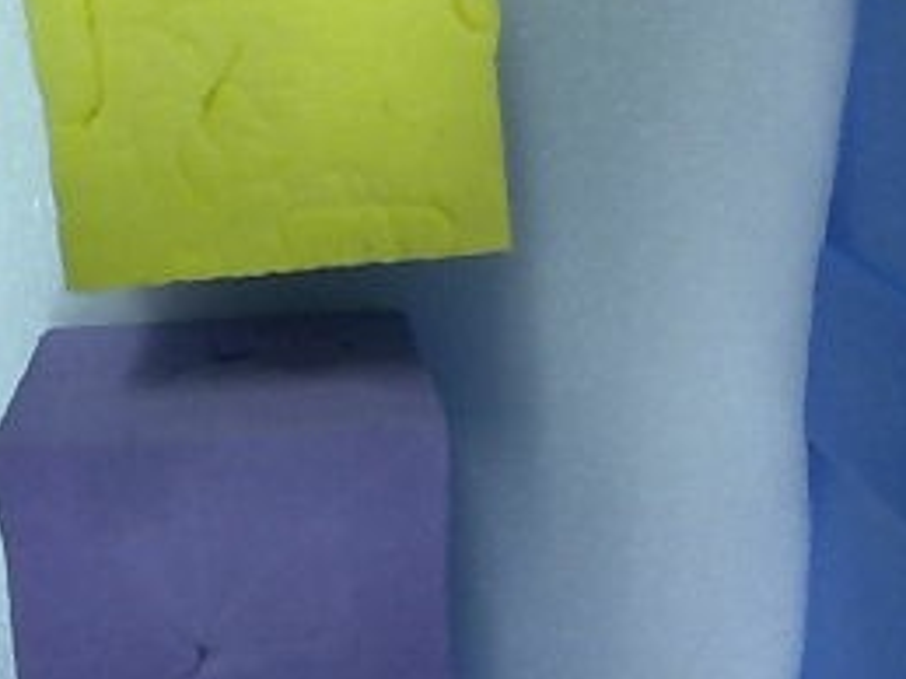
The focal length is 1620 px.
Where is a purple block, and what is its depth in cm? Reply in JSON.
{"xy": [222, 645], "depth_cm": 21.5}
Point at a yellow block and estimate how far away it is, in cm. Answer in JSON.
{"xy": [257, 15], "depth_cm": 20.1}
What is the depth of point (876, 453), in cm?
24.2
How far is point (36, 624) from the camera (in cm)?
21.5
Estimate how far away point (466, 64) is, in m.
0.20
